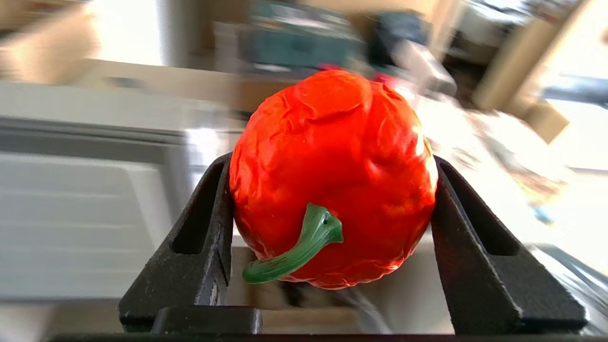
> Can you tell how far the point at [275, 77] is from the camera? Tell me briefly.
In camera coordinates, the point at [275, 77] has a depth of 74.6 centimeters.
